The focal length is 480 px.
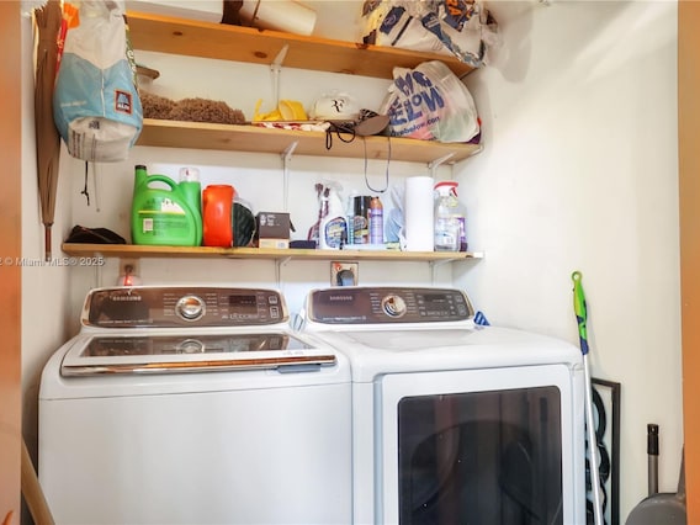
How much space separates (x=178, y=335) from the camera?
56.3 inches

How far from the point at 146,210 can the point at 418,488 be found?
4.11 feet

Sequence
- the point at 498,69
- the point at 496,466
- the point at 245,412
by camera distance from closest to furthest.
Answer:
the point at 245,412 < the point at 496,466 < the point at 498,69

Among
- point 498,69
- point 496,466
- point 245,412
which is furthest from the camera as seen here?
point 498,69

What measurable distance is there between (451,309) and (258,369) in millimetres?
897

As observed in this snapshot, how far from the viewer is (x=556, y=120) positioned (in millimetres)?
1607

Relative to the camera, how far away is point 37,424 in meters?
1.05

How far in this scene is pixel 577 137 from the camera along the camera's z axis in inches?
59.8

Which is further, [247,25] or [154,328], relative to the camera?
[247,25]

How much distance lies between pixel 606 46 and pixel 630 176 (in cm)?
41

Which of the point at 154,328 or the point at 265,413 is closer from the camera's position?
the point at 265,413

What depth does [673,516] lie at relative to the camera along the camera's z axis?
3.85 feet

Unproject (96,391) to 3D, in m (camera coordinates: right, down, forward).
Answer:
(-0.52, 0.26, 0.96)

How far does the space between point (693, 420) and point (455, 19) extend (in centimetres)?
153

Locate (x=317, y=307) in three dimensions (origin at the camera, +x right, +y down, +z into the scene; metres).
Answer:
(-0.11, 0.16, 1.65)

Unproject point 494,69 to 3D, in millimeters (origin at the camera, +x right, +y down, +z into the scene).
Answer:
(587, -783, 1954)

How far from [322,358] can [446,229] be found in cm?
106

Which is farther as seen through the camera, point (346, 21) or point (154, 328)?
point (346, 21)

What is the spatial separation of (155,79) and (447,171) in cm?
133

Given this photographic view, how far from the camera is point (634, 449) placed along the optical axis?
4.30 ft

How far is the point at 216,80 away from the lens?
6.53 feet

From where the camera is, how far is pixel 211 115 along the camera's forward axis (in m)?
1.73

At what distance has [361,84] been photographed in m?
2.19
